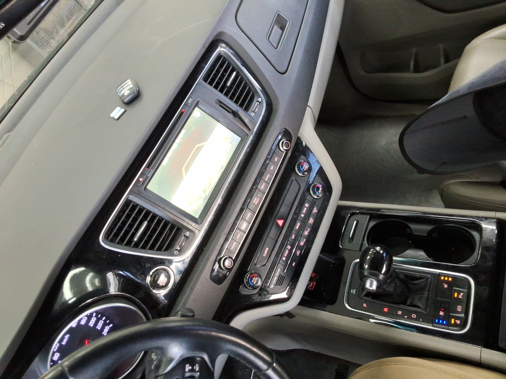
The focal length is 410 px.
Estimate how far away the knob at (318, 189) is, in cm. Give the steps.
Endpoints: (317, 182), (317, 198)
Physical size ≈ 3.4 cm
Size in the image = 198 - 182 = 16 px
Depth = focal length × physical size / size in the image = 410 × 3.4 / 16 = 87.1 cm
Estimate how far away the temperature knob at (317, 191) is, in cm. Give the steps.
Endpoints: (317, 182), (317, 198)
Physical size ≈ 3.4 cm
Size in the image = 198 - 182 = 16 px
Depth = focal length × physical size / size in the image = 410 × 3.4 / 16 = 87.1 cm
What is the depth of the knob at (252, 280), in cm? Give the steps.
Endpoints: (252, 271), (252, 289)
Physical size ≈ 3.4 cm
Size in the image = 289 - 271 = 18 px
Depth = focal length × physical size / size in the image = 410 × 3.4 / 18 = 77.4 cm
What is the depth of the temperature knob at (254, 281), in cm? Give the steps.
Endpoints: (252, 271), (252, 289)
Physical size ≈ 3.4 cm
Size in the image = 289 - 271 = 18 px
Depth = focal length × physical size / size in the image = 410 × 3.4 / 18 = 77.4 cm
